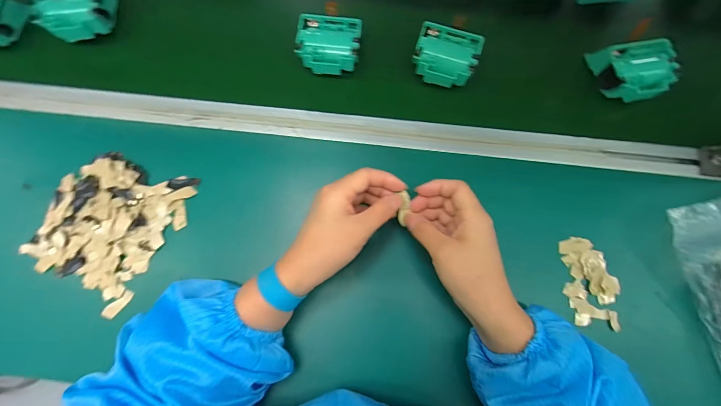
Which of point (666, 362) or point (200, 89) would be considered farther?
point (200, 89)

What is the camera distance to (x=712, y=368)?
0.35 meters

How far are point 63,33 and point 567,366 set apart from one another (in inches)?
25.91

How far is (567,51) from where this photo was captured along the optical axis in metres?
0.43

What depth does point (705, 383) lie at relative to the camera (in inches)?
14.18

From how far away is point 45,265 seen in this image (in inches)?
14.87

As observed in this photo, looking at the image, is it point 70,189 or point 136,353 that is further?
point 70,189

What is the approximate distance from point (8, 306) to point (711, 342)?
3.769 feet

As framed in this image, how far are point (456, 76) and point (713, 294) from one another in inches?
13.95

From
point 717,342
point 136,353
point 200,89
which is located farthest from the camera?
point 200,89

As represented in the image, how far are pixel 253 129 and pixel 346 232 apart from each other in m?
0.20

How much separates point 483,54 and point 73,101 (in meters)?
0.55

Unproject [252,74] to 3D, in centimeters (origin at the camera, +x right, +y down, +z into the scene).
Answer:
(-18.1, -21.6, 56.2)

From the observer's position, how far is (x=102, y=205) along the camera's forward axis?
381 millimetres

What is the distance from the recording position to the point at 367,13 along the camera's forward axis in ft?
1.77

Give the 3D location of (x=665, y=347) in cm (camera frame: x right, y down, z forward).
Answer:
(36.9, 17.5, 40.5)

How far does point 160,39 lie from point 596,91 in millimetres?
609

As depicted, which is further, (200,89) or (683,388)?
(200,89)

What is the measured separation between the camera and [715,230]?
0.34 m

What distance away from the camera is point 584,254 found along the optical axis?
14.78 inches

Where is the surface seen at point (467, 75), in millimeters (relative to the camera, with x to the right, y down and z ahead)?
(127, -151, 397)

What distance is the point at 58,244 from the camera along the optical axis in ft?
1.24

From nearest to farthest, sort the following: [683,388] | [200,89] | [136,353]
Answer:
[136,353] < [683,388] < [200,89]
